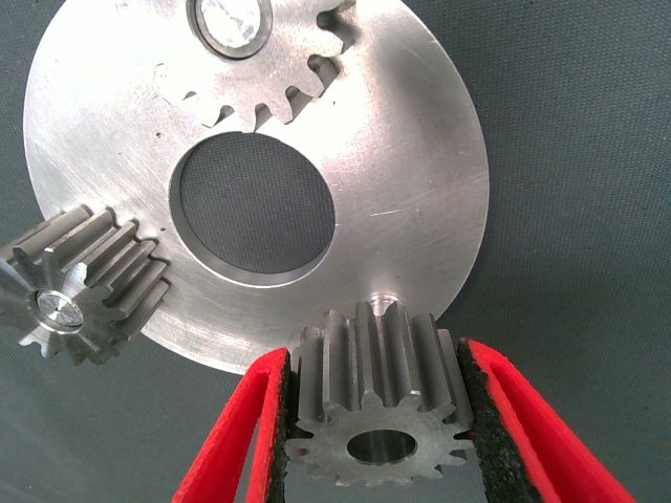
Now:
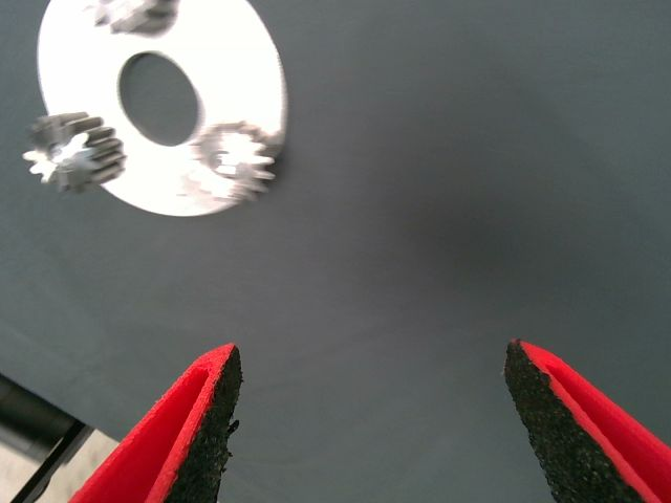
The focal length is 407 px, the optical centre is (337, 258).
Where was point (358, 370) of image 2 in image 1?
out of view
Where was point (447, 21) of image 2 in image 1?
out of view
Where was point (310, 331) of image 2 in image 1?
out of view
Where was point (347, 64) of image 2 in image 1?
[616, 256]
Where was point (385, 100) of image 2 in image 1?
[649, 305]
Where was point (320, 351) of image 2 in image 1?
out of view
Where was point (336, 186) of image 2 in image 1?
hidden
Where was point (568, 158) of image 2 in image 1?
out of view
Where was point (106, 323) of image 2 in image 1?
[137, 484]
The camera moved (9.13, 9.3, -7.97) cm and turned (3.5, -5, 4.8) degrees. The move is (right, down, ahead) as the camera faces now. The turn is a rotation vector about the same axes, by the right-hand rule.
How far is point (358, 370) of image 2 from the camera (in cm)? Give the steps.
In image 1: out of view, so can't triangulate
Depth by eye ≈ 29.2 cm
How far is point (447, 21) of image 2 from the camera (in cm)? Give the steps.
In image 1: out of view, so can't triangulate
Depth by eye ≈ 18.4 cm
